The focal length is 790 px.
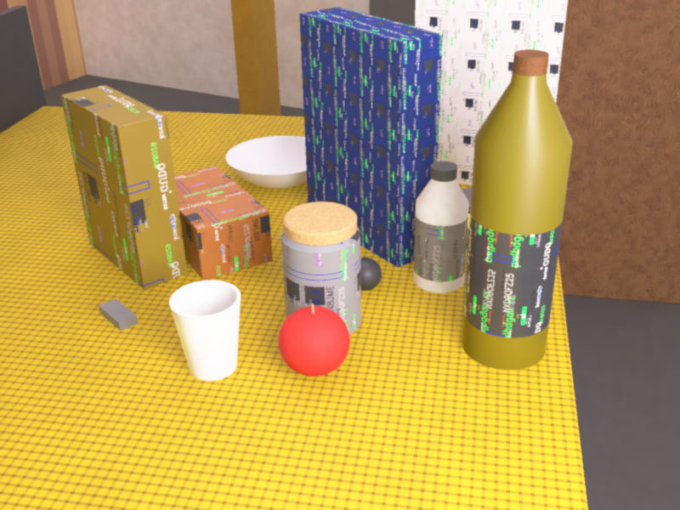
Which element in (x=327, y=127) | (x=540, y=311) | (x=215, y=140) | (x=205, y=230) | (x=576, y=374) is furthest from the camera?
(x=576, y=374)

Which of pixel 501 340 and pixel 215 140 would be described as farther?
pixel 215 140

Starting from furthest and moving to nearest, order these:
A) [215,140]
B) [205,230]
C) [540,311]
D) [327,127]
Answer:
[215,140]
[327,127]
[205,230]
[540,311]

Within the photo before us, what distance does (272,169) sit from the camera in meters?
1.267

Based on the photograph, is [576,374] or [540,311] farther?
[576,374]

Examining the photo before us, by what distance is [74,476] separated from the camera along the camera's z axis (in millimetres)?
685

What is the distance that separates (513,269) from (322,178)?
0.390 meters

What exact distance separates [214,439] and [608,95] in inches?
65.33

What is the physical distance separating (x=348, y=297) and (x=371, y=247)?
202mm

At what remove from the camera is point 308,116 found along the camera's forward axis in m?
1.050

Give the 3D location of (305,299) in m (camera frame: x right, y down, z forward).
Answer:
(-0.036, 0.047, 0.823)

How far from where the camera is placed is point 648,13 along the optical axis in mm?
1935

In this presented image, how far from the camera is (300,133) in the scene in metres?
1.424

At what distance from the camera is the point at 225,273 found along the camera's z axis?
3.227 feet

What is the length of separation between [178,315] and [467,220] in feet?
1.154

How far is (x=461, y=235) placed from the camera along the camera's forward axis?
90.9 centimetres

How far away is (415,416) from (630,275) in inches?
67.74

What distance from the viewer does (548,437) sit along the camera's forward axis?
0.716 m

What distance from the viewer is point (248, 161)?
126.4 centimetres

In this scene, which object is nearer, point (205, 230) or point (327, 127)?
point (205, 230)

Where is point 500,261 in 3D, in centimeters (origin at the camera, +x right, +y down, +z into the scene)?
(15.2, 0.6, 74.7)

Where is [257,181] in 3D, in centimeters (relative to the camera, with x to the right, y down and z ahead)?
(-12.3, -10.9, 117.5)

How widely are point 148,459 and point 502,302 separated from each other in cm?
36.1
